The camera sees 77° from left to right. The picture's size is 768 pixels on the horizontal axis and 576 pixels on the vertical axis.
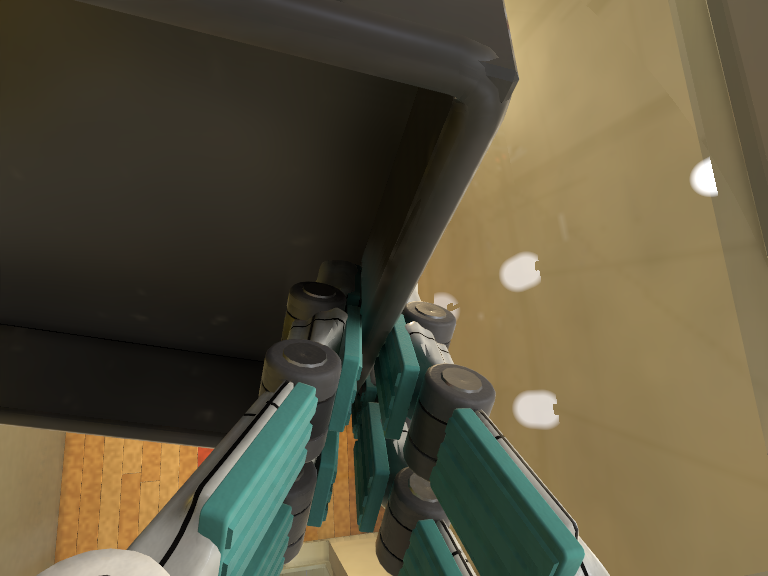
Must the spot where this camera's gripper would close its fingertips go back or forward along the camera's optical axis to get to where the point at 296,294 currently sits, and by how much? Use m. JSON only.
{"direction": "back", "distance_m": 0.027}

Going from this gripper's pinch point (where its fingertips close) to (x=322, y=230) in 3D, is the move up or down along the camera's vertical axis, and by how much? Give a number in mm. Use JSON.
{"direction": "up", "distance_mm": 39}

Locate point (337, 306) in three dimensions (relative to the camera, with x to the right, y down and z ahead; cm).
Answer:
(-1.2, 0.5, 12.1)

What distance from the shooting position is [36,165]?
13.4 cm

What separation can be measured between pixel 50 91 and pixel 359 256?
0.303 feet

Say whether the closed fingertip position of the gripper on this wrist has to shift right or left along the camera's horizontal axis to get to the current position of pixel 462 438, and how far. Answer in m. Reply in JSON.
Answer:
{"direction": "right", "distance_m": 0.022}

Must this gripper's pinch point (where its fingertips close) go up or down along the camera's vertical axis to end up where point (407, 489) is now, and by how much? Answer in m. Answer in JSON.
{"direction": "down", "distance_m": 0.023}

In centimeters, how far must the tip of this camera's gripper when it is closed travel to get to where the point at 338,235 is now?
3.9

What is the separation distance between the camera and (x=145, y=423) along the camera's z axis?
0.668ft

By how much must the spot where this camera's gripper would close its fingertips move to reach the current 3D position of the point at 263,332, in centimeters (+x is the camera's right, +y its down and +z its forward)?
(-4.4, -0.2, 6.1)

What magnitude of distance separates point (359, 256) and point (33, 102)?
0.095 metres

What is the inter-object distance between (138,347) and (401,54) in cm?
20.7

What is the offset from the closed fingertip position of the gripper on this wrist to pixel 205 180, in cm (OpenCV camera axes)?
(-4.2, -5.2, -1.2)

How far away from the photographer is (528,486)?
73mm

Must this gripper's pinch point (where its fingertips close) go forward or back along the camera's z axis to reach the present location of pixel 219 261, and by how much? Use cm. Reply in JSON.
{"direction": "forward", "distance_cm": 1.9}

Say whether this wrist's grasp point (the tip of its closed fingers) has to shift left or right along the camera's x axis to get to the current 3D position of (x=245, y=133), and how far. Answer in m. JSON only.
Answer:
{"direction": "left", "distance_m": 0.027}

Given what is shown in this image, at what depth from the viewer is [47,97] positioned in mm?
115

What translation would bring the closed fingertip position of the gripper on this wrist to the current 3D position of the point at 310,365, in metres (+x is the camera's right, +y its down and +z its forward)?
(-0.005, -0.007, -0.058)

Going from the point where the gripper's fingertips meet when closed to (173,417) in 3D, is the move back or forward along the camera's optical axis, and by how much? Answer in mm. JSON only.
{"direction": "forward", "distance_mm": 60}

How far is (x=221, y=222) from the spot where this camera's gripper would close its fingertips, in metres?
0.059
